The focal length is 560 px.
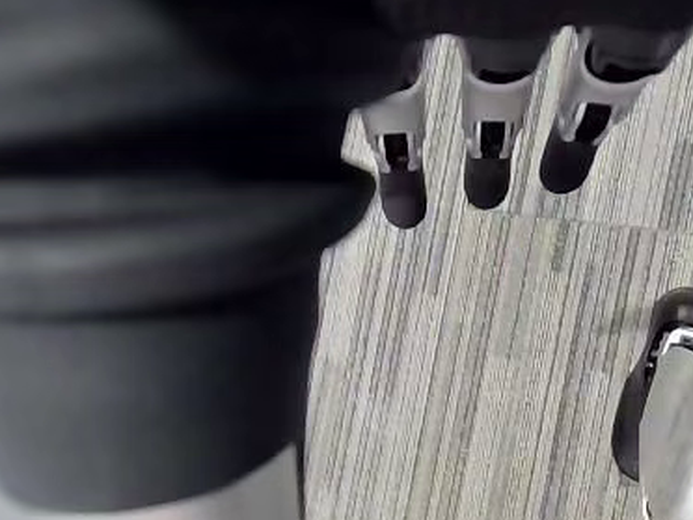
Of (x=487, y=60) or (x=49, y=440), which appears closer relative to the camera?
(x=49, y=440)

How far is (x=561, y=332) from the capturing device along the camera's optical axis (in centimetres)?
59.5

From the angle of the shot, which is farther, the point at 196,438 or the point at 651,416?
the point at 651,416

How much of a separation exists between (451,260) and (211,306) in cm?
61.7

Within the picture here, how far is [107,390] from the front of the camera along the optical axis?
0.071 metres

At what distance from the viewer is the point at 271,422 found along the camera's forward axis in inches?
3.19

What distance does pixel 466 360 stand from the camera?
639 mm

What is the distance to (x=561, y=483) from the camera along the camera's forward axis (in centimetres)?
56.7

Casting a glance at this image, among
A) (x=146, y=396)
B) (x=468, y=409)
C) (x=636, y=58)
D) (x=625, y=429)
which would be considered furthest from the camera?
(x=468, y=409)

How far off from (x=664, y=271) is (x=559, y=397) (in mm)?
173

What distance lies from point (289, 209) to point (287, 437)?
4.0cm

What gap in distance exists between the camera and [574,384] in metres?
0.579

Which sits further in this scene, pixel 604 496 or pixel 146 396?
pixel 604 496

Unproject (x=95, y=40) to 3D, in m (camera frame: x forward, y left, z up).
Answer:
(0.050, 0.020, 0.017)

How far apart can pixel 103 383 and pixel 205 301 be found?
1.7 centimetres

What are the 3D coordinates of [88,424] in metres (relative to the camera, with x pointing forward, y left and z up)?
(0.072, 0.032, -0.021)

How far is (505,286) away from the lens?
2.076 feet

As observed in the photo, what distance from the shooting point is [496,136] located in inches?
6.42

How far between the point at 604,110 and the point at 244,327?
11.2 cm

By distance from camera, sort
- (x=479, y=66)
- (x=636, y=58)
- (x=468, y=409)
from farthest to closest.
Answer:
(x=468, y=409) → (x=479, y=66) → (x=636, y=58)

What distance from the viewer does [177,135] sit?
55 millimetres

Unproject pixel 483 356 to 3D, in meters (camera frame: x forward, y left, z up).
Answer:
(0.630, -0.158, -0.112)
